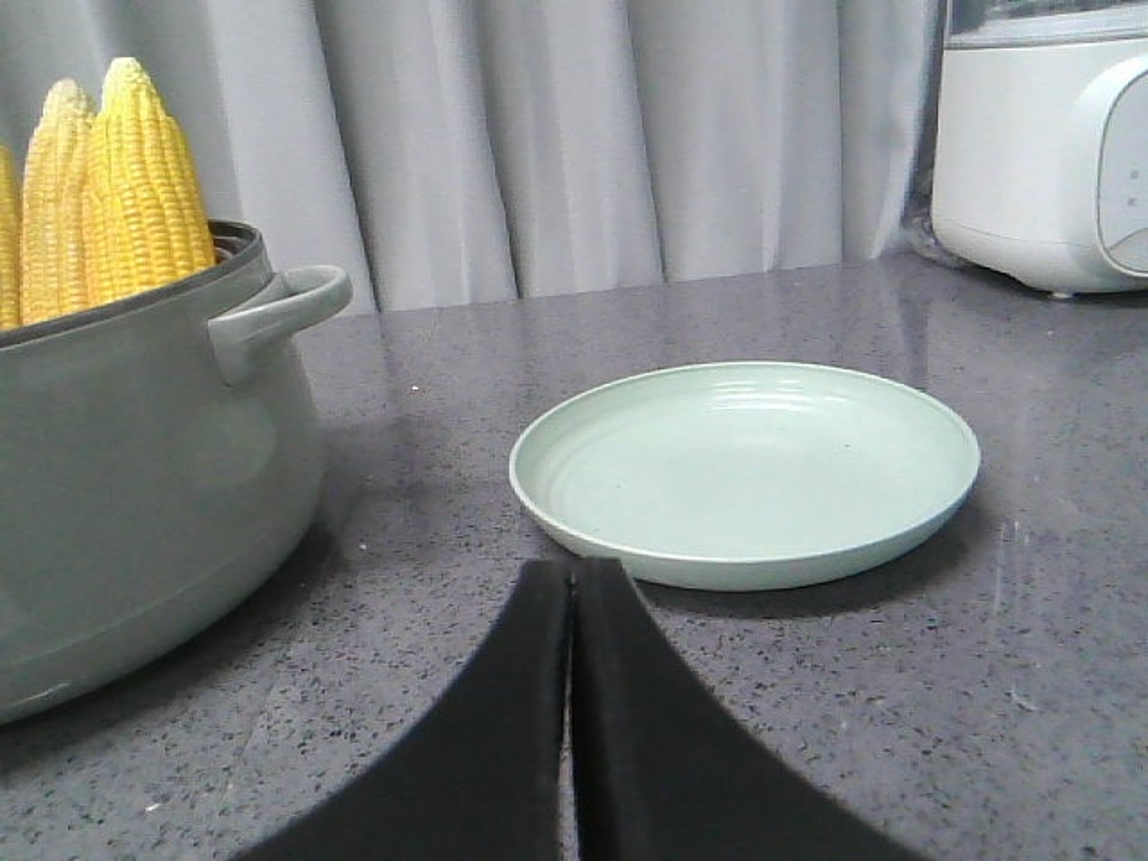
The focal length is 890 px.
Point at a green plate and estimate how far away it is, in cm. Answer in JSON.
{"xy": [747, 461], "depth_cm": 42.2}
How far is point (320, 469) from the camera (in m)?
0.39
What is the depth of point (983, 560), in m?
0.34
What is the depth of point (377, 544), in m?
0.40
